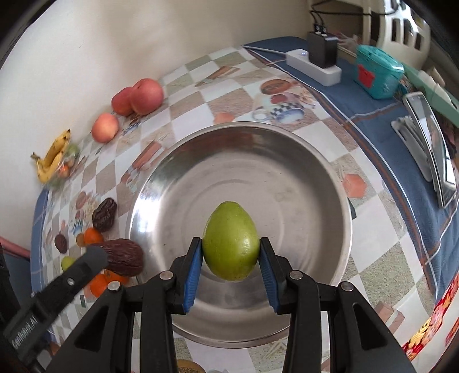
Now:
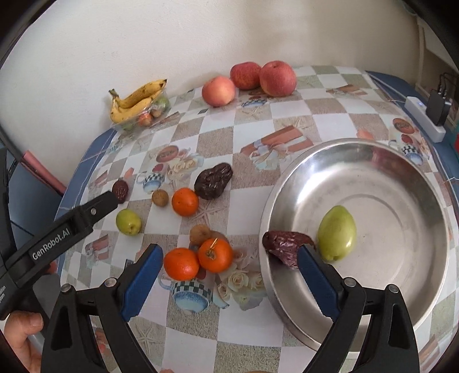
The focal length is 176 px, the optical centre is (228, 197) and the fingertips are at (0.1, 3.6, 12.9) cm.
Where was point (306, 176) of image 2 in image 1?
[157, 188]
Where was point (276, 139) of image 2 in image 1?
[142, 160]
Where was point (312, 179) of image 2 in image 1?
[166, 186]
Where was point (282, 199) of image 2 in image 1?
[139, 217]
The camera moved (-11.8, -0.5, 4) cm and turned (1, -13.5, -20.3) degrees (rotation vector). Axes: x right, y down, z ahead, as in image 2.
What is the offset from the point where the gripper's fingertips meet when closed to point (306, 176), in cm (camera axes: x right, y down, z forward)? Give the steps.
Same point in image 1: (157, 188)
Lens distortion: too large to triangulate
Depth ≈ 18.4 cm
Right of the camera ≈ 8.8 cm
Down from the camera ≈ -2.4 cm
Offset = (right, down, depth) - fingertips = (8.8, -2.4, 18.4) - (0.1, 3.6, 12.9) = (8.7, -6.0, 5.5) cm
Between the fingers? no
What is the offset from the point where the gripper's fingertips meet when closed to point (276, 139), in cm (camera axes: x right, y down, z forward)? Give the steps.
Same point in image 1: (142, 160)
Lens distortion: too large to triangulate
Depth ≈ 24.3 cm
Right of the camera ≈ 7.0 cm
Down from the camera ≈ -8.5 cm
Offset = (right, down, depth) - fingertips = (7.0, -8.5, 24.3) - (0.1, 3.6, 12.9) = (6.9, -12.1, 11.4) cm
Between the fingers? no
